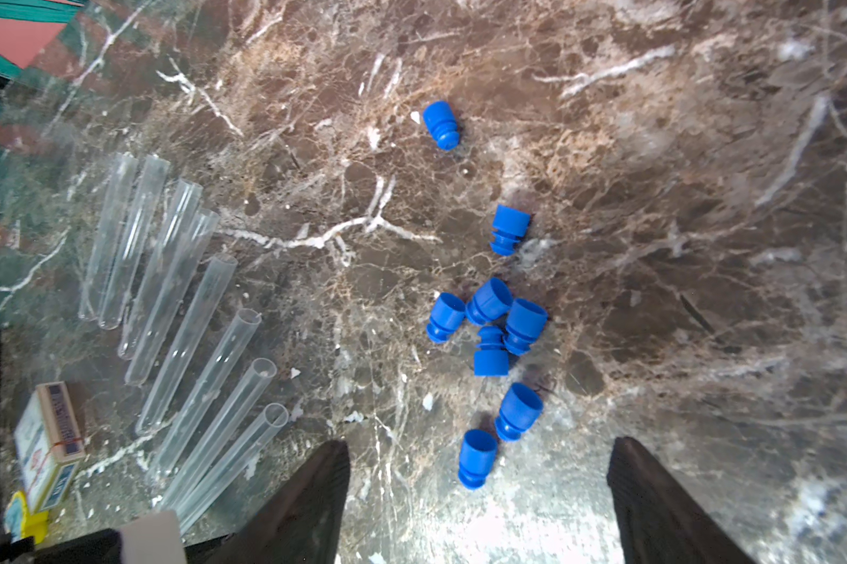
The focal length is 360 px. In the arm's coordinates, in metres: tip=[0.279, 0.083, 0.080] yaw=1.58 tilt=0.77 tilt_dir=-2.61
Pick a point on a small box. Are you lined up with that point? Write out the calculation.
Small box: pixel (50, 437)
Going straight down, the gripper lands at: (538, 410)
Error right in the picture ≈ -0.438 m
Error up in the picture ≈ -0.063 m
Picture right, in the arm's axes = (cos(yaw), sin(yaw)) = (cos(1.58), sin(1.58)) = (-0.009, 1.000)
Picture up, in the arm's axes = (-sin(yaw), cos(yaw)) = (-1.000, -0.009)
Move = error right × picture right + error up × picture up = -0.438 × (-0.009, 1.000) + (-0.063) × (-1.000, -0.009) = (0.067, -0.437) m
Target = tip + move = (0.279, 0.083) + (0.067, -0.437) = (0.346, -0.354) m
Distance to move = √(0.067² + (-0.437)²) = 0.442 m
Lined up (within 0.02 m)? 0.442 ≥ 0.02, so no
